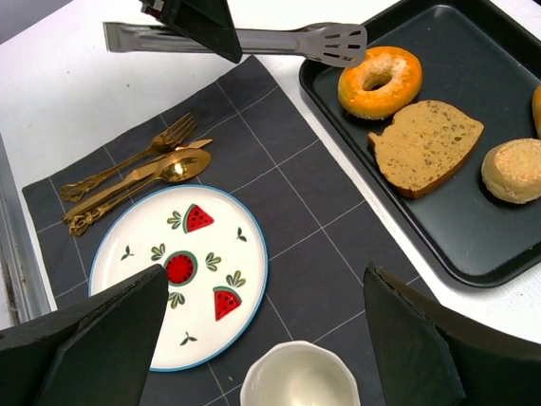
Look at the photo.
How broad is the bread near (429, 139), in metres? 0.110 m or so.
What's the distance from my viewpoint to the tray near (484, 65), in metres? Looks like 0.431 m.
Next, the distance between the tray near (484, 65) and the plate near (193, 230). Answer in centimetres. It comes to 39.0 cm.
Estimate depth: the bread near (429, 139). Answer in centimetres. Depth: 39.2 cm.
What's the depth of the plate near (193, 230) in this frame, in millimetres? Its depth is about 428 mm.
